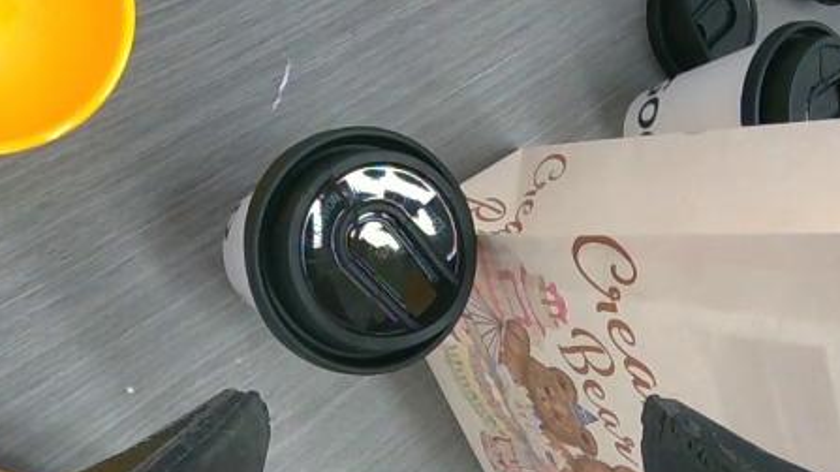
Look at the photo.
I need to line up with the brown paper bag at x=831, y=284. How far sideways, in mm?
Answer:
The left/right gap between the gripper fingers and the brown paper bag at x=831, y=284 measures 86 millimetres to the right.
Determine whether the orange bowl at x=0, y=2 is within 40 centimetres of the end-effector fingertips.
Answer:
yes
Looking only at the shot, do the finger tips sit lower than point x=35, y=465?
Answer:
No.
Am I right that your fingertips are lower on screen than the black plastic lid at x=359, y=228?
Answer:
Yes.
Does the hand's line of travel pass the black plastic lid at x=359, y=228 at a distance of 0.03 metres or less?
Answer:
no
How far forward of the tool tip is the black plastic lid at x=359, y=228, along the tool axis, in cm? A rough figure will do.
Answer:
The forward offset of the black plastic lid at x=359, y=228 from the gripper's fingertips along the approach axis is 10 centimetres.
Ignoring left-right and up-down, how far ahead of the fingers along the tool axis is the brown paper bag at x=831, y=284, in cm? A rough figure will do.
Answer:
Ignoring sideways offset, the brown paper bag at x=831, y=284 is ahead of the fingertips along the tool axis by 3 centimetres.
